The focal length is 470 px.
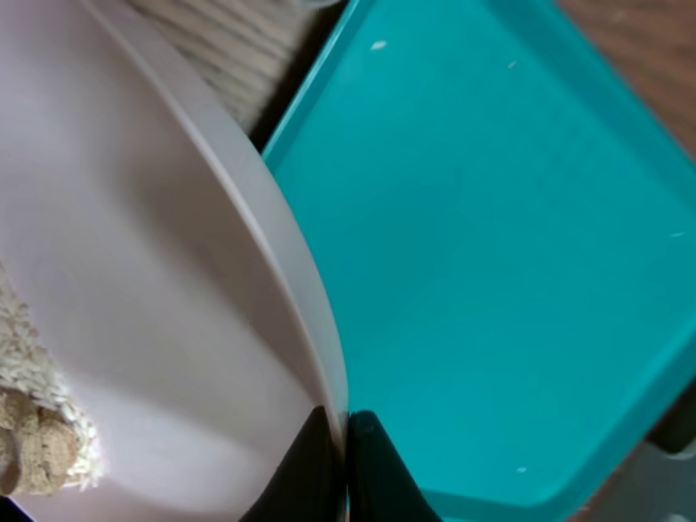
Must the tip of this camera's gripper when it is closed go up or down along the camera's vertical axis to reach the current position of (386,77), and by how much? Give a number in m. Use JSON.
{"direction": "up", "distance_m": 0.116}

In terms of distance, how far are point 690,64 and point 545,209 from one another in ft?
0.39

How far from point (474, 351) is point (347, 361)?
9.1 cm

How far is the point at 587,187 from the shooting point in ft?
0.93

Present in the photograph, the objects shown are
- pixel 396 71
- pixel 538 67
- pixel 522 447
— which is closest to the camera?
pixel 396 71

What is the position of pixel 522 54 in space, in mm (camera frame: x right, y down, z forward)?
(86, -101, 231)

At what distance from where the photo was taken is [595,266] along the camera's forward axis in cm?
31.7

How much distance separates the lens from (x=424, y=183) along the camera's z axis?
24.1cm

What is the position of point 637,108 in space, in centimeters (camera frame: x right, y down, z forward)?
(15.6, -8.3, 25.4)

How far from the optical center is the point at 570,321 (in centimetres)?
33.1

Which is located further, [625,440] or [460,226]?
[625,440]

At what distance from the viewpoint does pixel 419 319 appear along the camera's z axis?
280 mm

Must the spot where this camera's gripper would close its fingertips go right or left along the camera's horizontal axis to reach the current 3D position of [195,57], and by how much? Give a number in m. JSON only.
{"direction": "left", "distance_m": 0.059}

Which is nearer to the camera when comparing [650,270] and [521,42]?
[521,42]

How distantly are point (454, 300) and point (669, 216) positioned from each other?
0.17 m

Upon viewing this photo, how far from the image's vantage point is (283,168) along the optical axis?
212 millimetres

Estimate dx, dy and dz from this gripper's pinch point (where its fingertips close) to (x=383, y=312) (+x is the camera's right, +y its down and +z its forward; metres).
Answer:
(0.022, -0.005, 0.172)

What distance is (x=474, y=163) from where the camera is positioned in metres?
0.25

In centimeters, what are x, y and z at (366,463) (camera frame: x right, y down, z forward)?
(0.3, 3.0, 6.9)

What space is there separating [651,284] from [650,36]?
178mm

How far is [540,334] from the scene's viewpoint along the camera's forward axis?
326 millimetres

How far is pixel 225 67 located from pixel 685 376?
1.402ft

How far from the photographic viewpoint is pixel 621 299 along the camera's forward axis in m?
0.34

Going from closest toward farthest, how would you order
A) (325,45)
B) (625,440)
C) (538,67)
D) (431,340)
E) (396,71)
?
(325,45) < (396,71) < (538,67) < (431,340) < (625,440)

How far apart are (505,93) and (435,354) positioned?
0.16 m

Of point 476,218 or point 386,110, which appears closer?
point 386,110

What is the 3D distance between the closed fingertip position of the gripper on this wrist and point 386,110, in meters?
0.16
